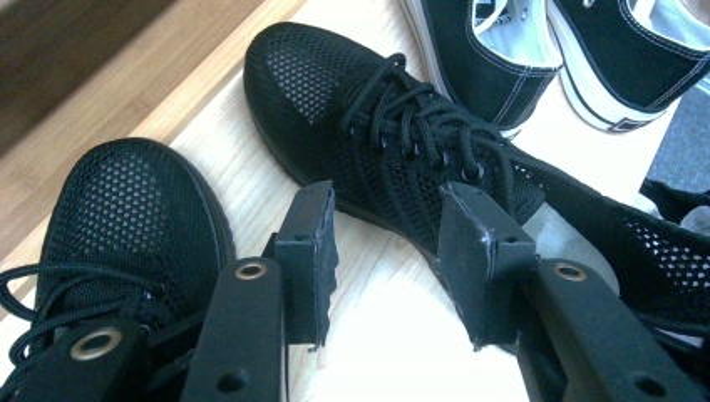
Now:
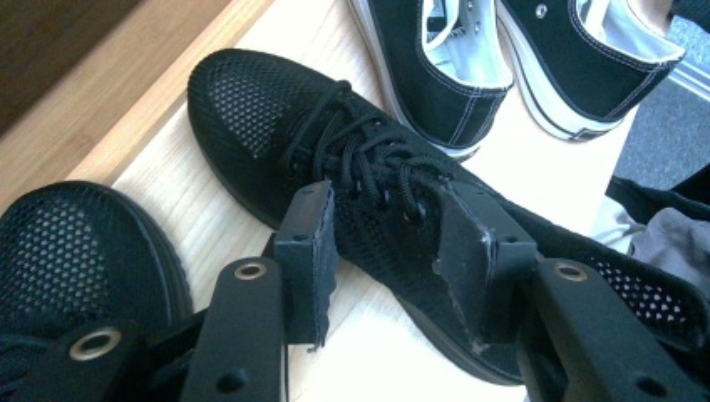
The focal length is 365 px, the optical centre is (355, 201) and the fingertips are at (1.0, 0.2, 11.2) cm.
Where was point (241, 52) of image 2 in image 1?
[299, 26]
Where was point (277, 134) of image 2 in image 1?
[334, 101]
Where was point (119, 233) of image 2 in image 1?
[179, 187]
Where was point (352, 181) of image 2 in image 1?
[410, 143]
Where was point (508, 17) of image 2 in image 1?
[553, 7]
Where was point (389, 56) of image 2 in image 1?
[436, 37]
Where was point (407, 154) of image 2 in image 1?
[461, 123]
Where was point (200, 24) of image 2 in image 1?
[254, 1]
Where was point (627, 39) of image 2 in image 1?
[675, 30]
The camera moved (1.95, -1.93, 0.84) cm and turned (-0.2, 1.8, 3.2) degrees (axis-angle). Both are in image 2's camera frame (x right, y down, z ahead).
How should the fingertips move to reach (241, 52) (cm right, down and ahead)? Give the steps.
Match in image 1: (299, 26)
Lens distortion: small
Without the rotation = (299, 26) rotated by (0.2, -1.8, -3.2) degrees = (277, 27)
Shift in x = 277 - 241 = 36 px
Pixels from centre = 277 - 355 = -78 px
Depth = (focal length · move right - pixels from centre · move ahead) / shift = (365 · 1.95 - (-78) · 0.84) / 36 = (711.75 - (-65.52)) / 36 = 777.27 / 36 = 21.6 cm
Right of the camera = (x - centre x) · depth / focal length = (241 - 355) · 21.6 / 365 = -6.7 cm
Down from the camera = (y - centre y) · depth / focal length = (52 - 201) · 21.6 / 365 = -8.8 cm
Offset = (right, down, depth) - fingertips = (-6.7, -8.8, 21.6) - (1.0, 0.2, 11.2) = (-7.7, -9.0, 10.4) cm
If I closed now, would that point be between the fingertips? no
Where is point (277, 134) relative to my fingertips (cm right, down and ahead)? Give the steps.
Match in image 1: (334, 101)
Lens distortion: small
Without the rotation = (334, 101) rotated by (0.2, -1.8, -3.2) degrees = (317, 101)
Shift in x = 317 - 277 = 40 px
Pixels from centre = 317 - 355 = -38 px
Depth = (focal length · move right - pixels from centre · move ahead) / shift = (365 · 1.95 - (-38) · 0.84) / 40 = (711.75 - (-31.92)) / 40 = 743.67 / 40 = 18.6 cm
Right of the camera = (x - centre x) · depth / focal length = (277 - 355) · 18.6 / 365 = -4.0 cm
Down from the camera = (y - centre y) · depth / focal length = (134 - 201) · 18.6 / 365 = -3.4 cm
Offset = (right, down, depth) - fingertips = (-4.0, -3.4, 18.6) - (1.0, 0.2, 11.2) = (-5.0, -3.6, 7.4) cm
If I closed now, would that point be between the fingertips? no
